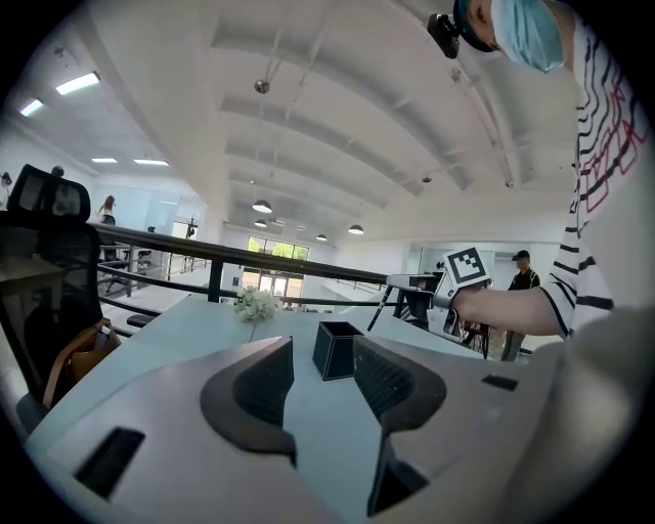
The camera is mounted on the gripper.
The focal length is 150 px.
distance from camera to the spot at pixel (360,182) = 184.1 inches
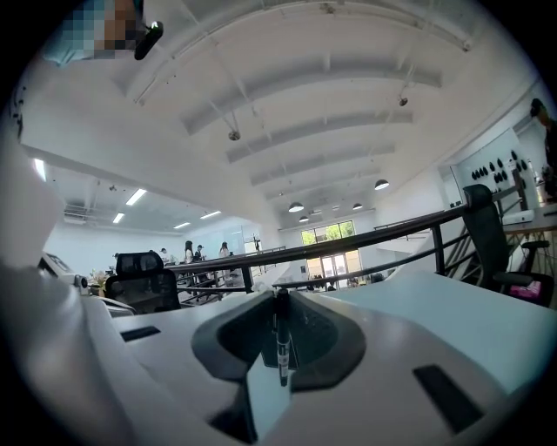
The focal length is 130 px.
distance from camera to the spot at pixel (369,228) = 229.7 inches
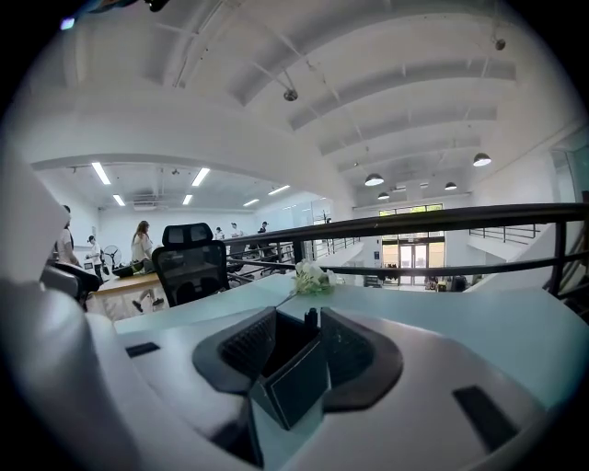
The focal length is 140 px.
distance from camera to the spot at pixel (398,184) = 193.4 inches
